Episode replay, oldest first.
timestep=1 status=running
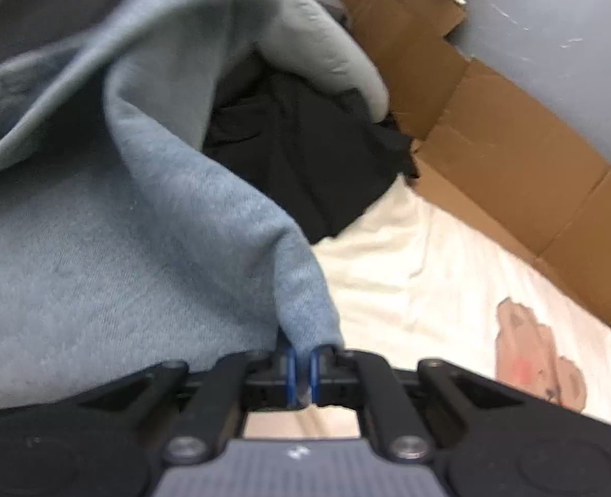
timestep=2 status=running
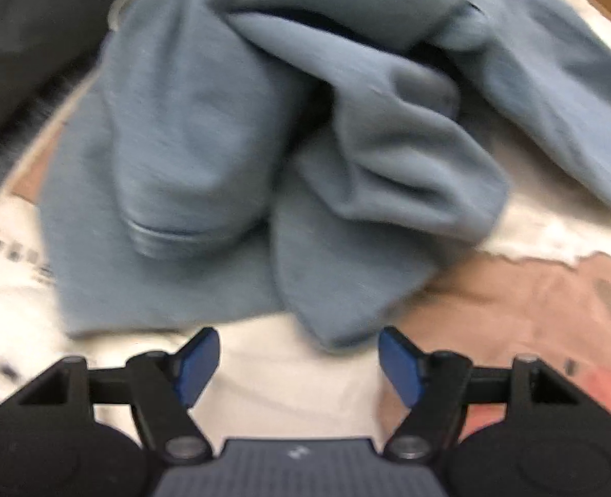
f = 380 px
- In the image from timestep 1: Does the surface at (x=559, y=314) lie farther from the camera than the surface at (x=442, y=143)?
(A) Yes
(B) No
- B
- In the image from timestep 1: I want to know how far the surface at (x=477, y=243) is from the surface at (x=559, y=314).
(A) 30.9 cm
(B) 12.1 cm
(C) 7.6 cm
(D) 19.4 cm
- D
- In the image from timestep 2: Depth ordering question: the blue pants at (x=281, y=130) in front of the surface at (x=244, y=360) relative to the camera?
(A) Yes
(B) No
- A
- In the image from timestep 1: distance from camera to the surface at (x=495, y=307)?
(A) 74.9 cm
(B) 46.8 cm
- B
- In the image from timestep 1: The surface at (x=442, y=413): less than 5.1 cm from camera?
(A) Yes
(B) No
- B
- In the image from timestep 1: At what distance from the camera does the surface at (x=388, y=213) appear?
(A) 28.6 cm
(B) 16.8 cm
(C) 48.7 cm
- C
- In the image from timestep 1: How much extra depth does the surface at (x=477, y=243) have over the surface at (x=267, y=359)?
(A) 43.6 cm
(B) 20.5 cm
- A
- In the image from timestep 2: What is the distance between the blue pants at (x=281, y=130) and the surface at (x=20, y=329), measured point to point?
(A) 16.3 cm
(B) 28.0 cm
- A
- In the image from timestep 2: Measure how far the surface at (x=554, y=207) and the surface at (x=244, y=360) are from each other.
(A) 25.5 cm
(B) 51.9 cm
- A
